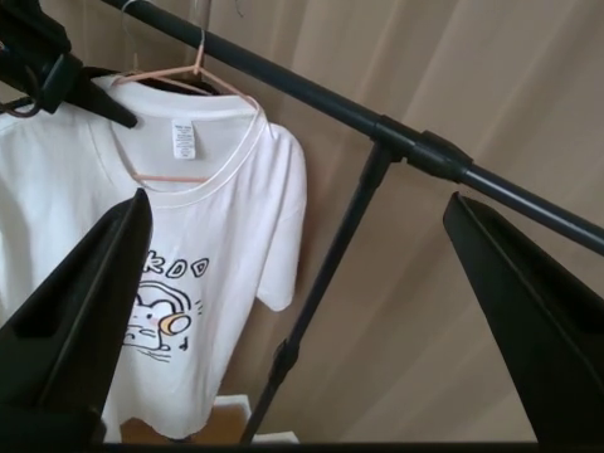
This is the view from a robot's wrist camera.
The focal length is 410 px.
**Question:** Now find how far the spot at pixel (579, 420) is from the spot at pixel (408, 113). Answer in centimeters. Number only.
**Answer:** 53.8

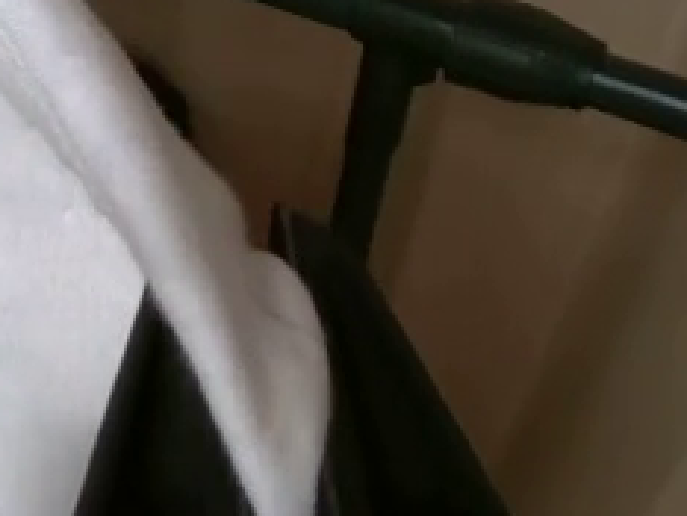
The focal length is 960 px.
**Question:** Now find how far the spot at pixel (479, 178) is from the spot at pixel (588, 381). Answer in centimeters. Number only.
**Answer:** 17.2

